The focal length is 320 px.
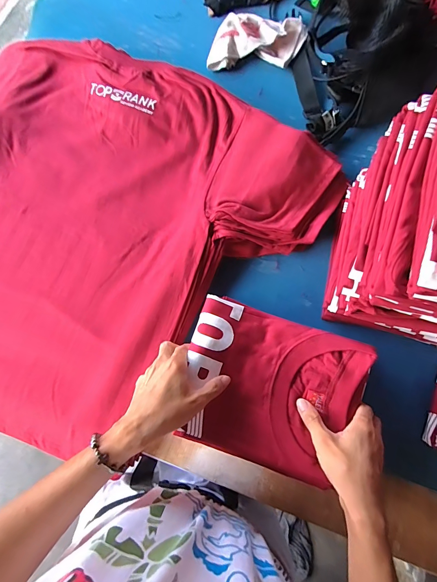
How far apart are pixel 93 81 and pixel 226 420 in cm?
62.8

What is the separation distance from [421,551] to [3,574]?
494 millimetres

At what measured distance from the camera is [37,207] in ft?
1.79

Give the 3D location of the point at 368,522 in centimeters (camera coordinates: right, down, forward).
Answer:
(14.5, 22.4, 30.6)

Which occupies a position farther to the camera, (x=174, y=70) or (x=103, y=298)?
(x=174, y=70)

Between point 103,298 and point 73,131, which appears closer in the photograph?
point 103,298

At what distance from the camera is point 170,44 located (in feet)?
2.21

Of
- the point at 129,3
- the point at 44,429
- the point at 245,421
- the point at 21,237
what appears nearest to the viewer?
the point at 245,421

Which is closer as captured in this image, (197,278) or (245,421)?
(245,421)

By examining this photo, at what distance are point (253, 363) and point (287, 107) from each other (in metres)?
0.51

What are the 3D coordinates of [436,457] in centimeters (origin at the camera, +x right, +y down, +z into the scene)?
(30.5, 23.4, 44.3)

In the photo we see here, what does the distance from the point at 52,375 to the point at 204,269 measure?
0.28m

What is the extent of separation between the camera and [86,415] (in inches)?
17.92

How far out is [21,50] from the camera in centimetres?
61.5

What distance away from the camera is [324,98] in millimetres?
612

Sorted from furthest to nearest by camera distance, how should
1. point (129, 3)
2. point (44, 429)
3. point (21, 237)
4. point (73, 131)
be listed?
point (129, 3)
point (73, 131)
point (21, 237)
point (44, 429)

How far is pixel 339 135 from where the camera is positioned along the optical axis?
23.05 inches

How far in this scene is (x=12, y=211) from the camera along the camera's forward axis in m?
0.54

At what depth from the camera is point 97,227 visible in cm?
53.1

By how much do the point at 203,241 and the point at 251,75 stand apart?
1.302ft

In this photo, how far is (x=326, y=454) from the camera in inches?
13.81

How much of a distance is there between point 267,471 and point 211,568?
0.18m

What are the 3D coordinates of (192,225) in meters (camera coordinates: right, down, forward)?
(-0.042, -0.105, 0.508)
